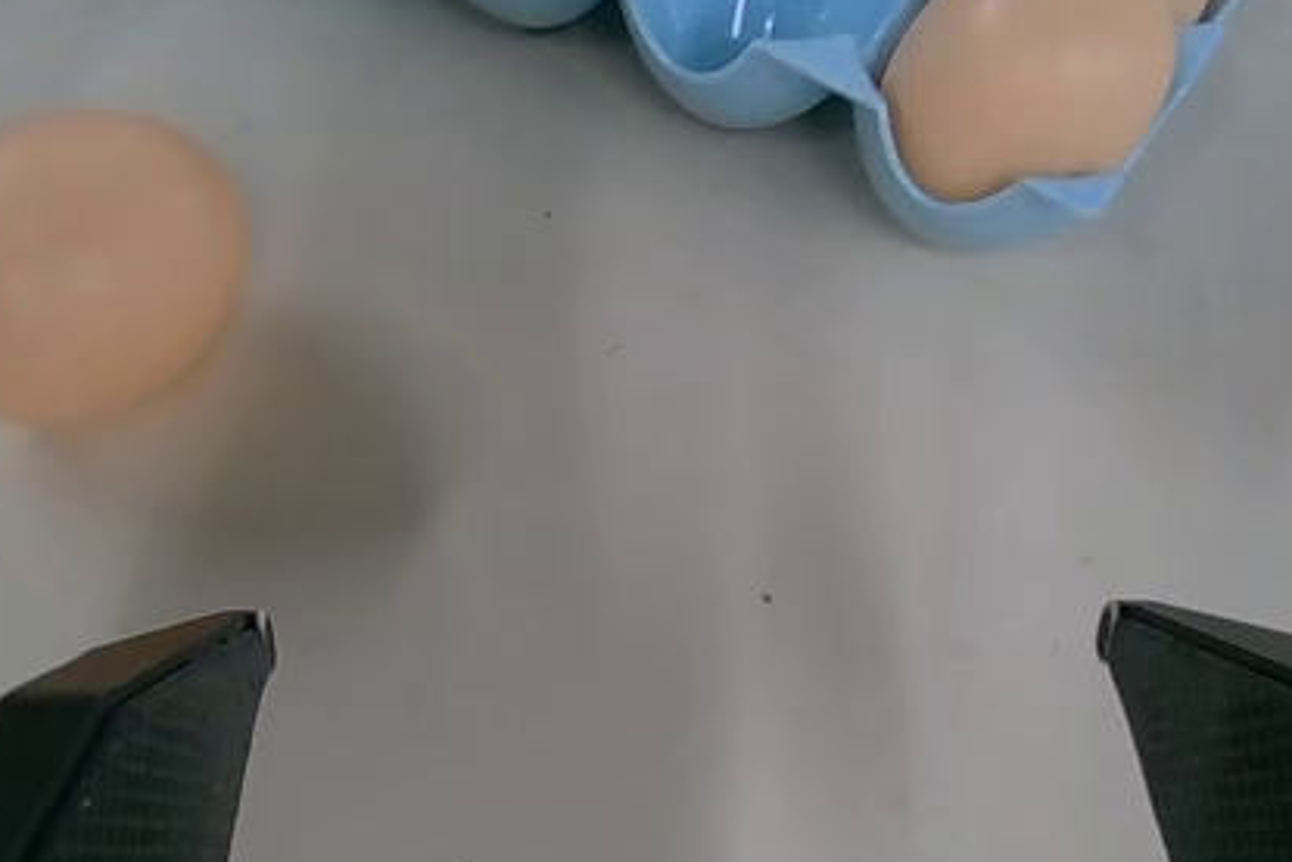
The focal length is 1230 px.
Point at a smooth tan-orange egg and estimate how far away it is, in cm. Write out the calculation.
Pixel: (66, 262)
Edges: (2, 131), (136, 399)
Size in the image = √((136 − 2)² + (399 − 131)²) = 300 px
True size ≈ 4.1 cm
Distance = focal length × true size / size in the image = 1230 × 4.1 / 300 = 16.8 cm
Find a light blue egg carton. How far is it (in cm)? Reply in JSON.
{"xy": [764, 14], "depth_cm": 22.5}
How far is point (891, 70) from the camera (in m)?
0.213
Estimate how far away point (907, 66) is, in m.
0.210
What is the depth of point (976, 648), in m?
0.179
